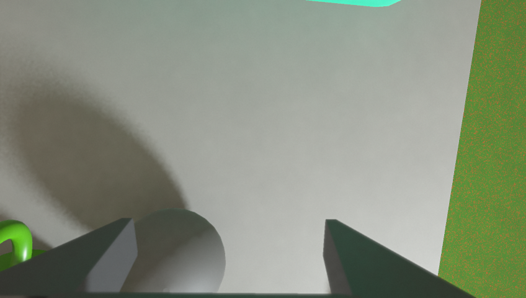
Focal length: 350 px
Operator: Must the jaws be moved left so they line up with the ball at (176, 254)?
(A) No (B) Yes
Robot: (B) Yes
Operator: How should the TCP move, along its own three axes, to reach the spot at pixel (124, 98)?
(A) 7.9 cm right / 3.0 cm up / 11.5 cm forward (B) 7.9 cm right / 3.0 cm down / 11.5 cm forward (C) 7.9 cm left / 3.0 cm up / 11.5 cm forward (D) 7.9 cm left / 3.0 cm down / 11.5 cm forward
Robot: (C) 7.9 cm left / 3.0 cm up / 11.5 cm forward
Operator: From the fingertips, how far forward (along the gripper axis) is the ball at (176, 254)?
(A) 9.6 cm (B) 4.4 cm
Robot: (B) 4.4 cm
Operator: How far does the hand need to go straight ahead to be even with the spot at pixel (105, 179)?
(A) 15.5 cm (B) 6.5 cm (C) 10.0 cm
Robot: (C) 10.0 cm
